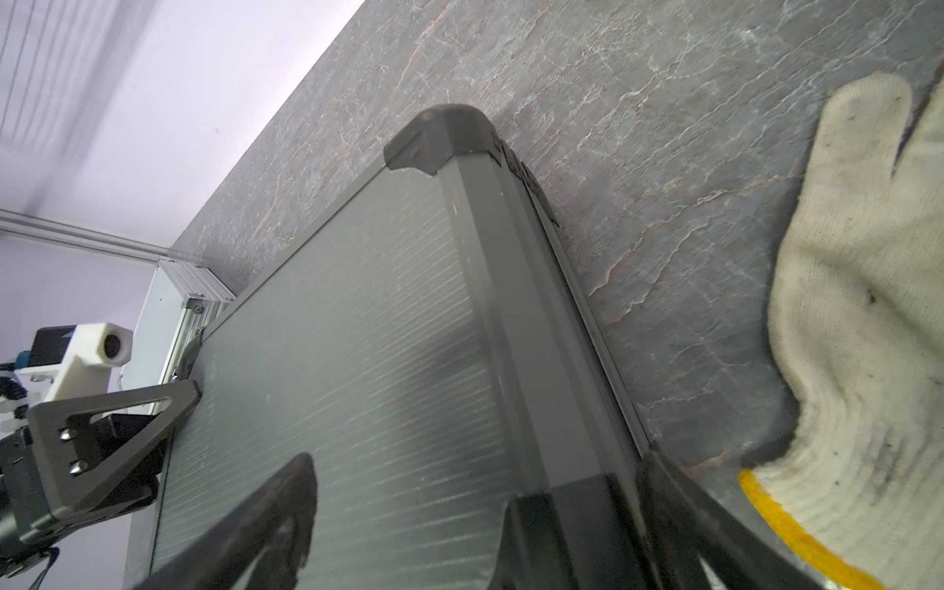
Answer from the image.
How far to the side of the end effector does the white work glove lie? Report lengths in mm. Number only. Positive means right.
134
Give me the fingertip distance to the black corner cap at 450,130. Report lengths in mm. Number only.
125
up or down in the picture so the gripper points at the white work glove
down
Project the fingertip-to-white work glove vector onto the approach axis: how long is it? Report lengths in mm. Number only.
13
